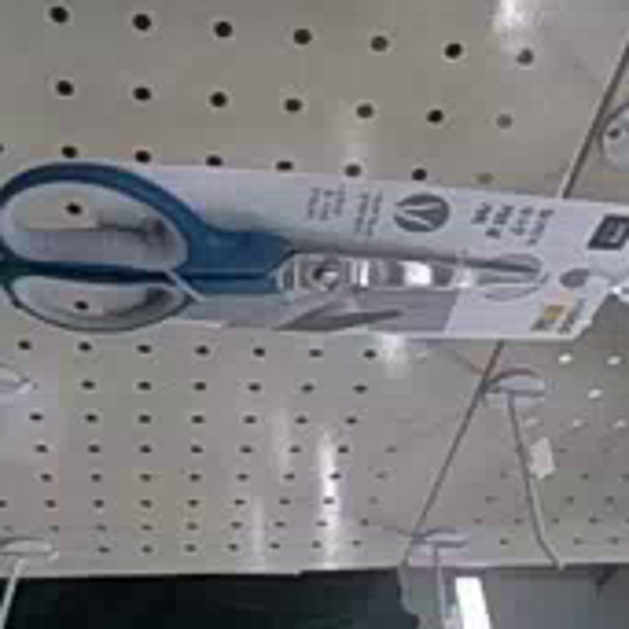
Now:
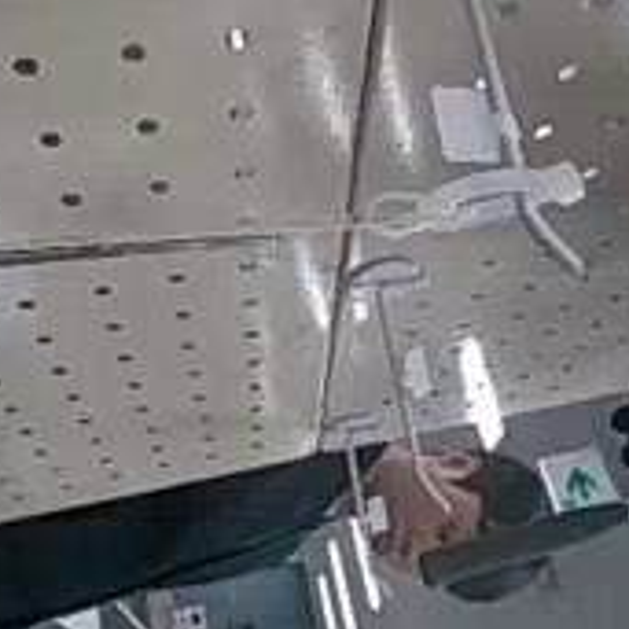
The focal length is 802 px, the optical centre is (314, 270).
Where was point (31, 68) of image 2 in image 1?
[355, 171]
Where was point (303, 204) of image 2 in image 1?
hidden
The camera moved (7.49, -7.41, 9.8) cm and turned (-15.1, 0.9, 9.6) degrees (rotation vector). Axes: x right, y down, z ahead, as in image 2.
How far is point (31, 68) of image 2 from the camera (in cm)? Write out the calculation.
In image 1: (355, 171)
Lens distortion: small
With the camera's turn undone = (355, 171) rotated by (15.1, -0.9, -9.6) degrees = (308, -60)
Disparity in x = 308 - 31 = 277 px
Pixels from centre = 308 - 314 = -6 px
Depth = (focal length · move right - pixels from centre · move ahead) / disparity = (802 · 7.49 - (-6) · 9.8) / 277 = (6006.98 - (-58.8)) / 277 = 6065.78 / 277 = 21.9 cm
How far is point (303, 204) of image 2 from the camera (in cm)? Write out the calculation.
In image 1: hidden, so can't triangulate
Depth by eye ≈ 29.5 cm
